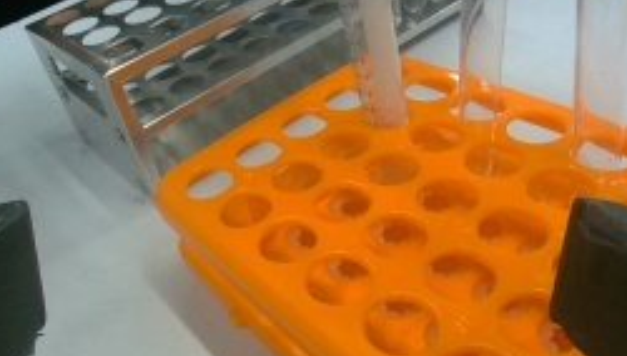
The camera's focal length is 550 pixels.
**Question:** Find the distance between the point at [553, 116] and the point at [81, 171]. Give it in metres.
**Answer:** 0.24

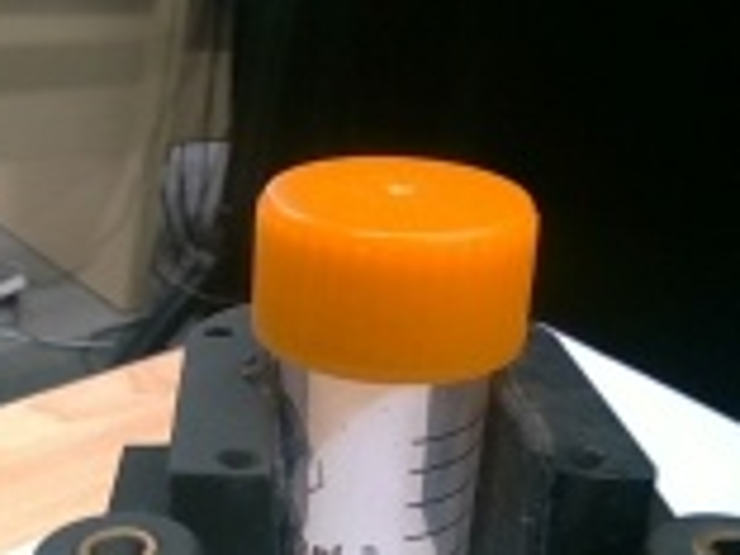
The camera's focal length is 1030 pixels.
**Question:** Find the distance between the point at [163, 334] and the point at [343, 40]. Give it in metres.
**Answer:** 0.52

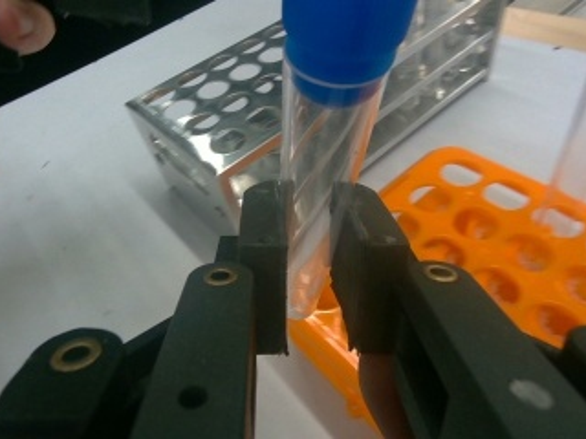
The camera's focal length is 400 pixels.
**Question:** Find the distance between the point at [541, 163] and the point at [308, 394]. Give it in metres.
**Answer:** 0.20

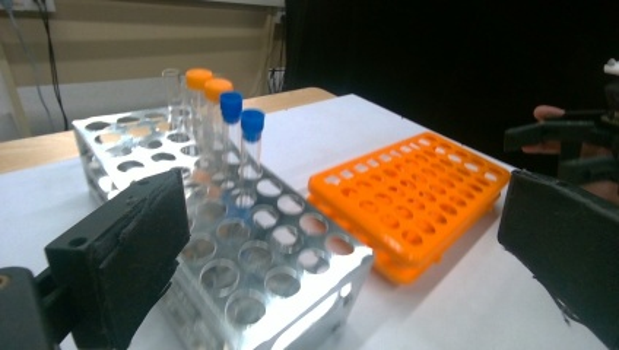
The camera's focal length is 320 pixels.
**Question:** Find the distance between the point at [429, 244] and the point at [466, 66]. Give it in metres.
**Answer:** 1.03

